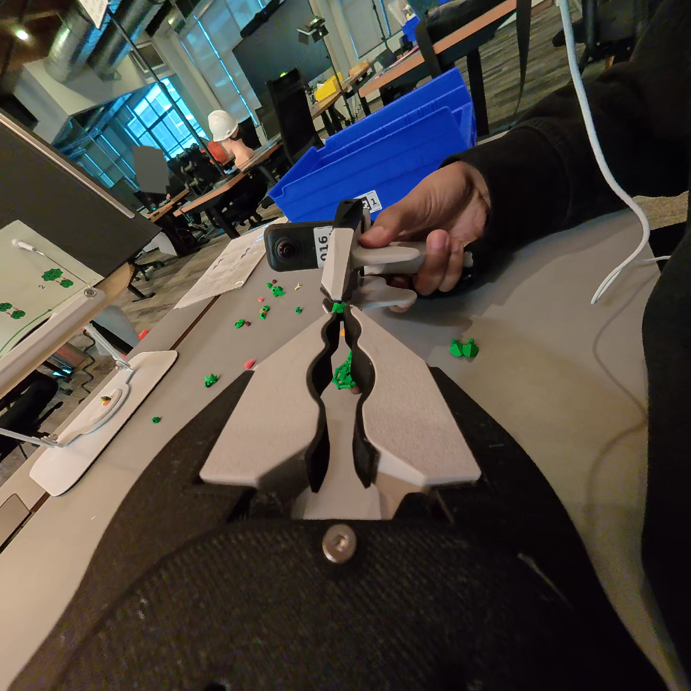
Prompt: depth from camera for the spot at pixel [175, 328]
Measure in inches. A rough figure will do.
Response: Roughly 22 in.

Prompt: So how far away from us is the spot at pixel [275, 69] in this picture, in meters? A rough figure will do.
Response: 4.85 m.

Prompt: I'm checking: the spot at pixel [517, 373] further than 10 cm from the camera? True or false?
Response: true

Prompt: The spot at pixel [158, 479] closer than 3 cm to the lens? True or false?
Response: false

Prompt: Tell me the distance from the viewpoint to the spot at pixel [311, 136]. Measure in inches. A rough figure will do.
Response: 84 in, roughly.

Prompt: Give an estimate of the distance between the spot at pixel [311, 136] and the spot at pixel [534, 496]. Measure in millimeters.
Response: Looks like 2619 mm.

